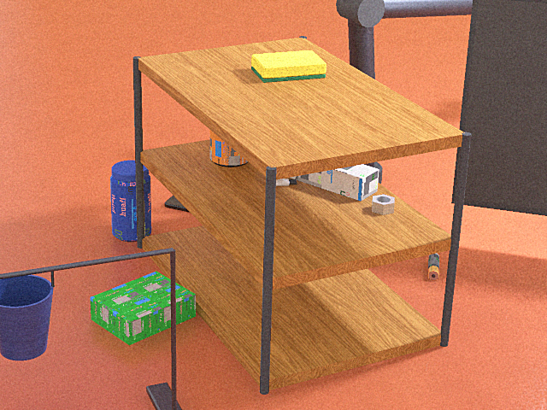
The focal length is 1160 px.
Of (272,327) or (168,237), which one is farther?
(168,237)

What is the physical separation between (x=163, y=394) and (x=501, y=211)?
843 millimetres

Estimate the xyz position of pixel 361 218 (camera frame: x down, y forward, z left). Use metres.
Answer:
(0.019, 1.685, -0.128)

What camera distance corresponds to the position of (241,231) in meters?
1.636

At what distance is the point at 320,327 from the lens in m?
1.710

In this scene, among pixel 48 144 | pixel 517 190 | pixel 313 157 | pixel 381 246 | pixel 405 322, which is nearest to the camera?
pixel 313 157

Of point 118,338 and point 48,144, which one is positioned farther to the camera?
point 48,144

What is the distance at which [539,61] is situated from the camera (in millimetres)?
1837

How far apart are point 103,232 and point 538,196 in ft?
2.428

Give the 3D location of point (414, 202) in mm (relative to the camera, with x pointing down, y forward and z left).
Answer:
(-4, 2154, -263)

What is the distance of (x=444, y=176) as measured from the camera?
2269mm

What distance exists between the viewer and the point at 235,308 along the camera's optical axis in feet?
5.748

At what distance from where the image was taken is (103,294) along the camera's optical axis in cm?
173.5

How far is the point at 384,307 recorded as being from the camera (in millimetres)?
1767

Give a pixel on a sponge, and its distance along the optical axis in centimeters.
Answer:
(288, 66), 173.1 centimeters

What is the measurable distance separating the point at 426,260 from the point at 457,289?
104 mm

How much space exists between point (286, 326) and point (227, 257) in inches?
9.14

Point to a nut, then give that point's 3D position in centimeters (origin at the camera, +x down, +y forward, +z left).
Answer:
(383, 204), at (-0.1, 168.9, -16.0)

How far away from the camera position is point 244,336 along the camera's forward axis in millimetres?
1683
